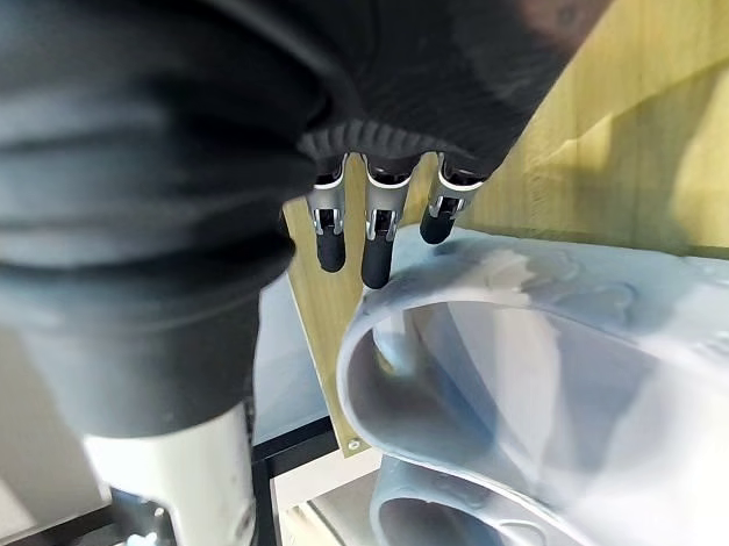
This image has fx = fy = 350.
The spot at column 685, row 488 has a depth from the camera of 162 mm.
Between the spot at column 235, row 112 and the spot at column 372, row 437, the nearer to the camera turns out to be the spot at column 235, row 112.
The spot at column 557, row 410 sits 185 mm from the camera.
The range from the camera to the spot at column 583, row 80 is 183 mm.
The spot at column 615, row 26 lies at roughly 170 mm from the camera.
